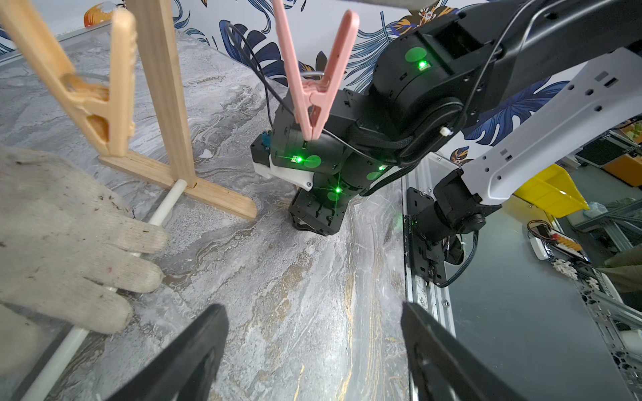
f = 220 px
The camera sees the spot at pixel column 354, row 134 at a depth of 19.2 cm.
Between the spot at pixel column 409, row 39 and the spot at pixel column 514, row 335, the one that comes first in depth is the spot at pixel column 409, row 39.
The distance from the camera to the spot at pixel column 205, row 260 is 29.6 cm.
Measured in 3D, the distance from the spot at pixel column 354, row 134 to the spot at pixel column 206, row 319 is 15.9 cm.
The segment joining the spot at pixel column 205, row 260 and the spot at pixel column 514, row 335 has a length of 54.9 cm.
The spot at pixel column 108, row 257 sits 20.2 cm from the camera.
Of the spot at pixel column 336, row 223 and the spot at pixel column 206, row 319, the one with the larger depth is the spot at pixel column 336, row 223.
